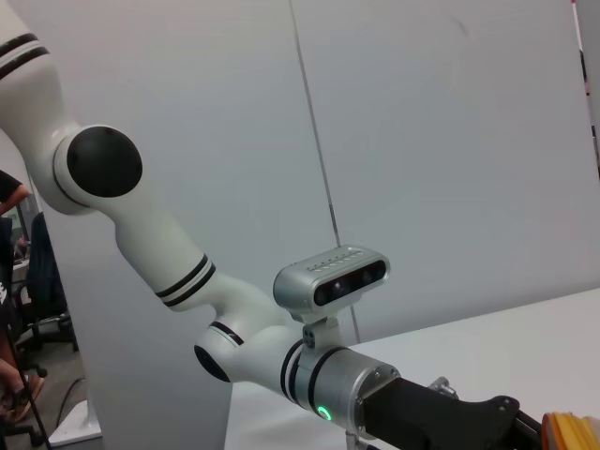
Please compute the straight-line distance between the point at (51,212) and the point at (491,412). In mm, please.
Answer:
I'd say 703 mm.
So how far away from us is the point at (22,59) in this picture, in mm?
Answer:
Approximately 479 mm.
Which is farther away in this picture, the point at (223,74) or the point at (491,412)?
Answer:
The point at (223,74) lies farther out.
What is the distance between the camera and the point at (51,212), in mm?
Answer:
855 mm or so.
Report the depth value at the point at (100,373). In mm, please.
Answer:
891 mm.
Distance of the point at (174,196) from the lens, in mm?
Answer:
The camera is 869 mm from the point at (174,196).
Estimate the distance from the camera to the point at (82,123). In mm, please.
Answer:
Roughly 850 mm.
